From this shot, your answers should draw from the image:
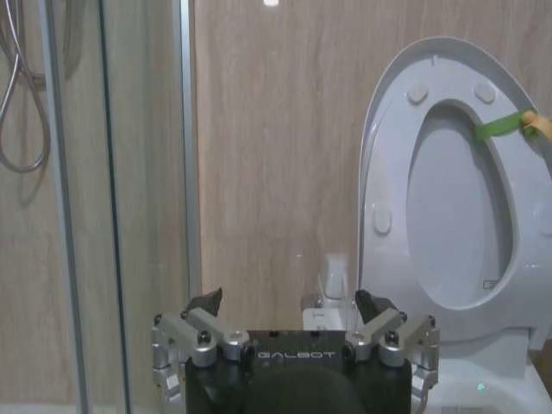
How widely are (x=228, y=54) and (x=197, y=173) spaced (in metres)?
0.28

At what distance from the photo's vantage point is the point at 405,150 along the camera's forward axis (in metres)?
0.54

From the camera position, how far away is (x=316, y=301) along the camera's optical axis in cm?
74.7

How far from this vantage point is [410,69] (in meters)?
0.56

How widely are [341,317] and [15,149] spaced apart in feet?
3.29

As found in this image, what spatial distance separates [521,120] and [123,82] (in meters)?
0.92

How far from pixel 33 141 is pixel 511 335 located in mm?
1269

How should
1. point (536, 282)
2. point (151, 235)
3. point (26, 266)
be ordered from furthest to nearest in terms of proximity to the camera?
point (26, 266)
point (151, 235)
point (536, 282)

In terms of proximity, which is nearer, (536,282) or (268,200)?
(536,282)

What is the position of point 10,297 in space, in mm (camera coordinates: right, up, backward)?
(-849, -195, -871)

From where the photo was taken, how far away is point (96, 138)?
0.82 metres

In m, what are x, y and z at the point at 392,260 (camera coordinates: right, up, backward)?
(0.204, -0.064, -0.516)

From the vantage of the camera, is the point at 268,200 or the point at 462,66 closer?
the point at 462,66

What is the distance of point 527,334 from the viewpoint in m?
0.55

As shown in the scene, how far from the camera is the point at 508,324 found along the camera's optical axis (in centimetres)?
53.9

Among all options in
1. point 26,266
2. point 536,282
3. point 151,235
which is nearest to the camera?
point 536,282

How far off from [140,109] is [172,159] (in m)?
0.14

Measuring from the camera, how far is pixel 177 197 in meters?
0.81

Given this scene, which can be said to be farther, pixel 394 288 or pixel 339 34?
pixel 339 34

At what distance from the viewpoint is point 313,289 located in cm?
90.3

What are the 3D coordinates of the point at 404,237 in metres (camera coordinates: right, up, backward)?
(0.228, -0.033, -0.515)

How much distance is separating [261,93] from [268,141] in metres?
0.11

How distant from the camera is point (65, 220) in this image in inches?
19.21
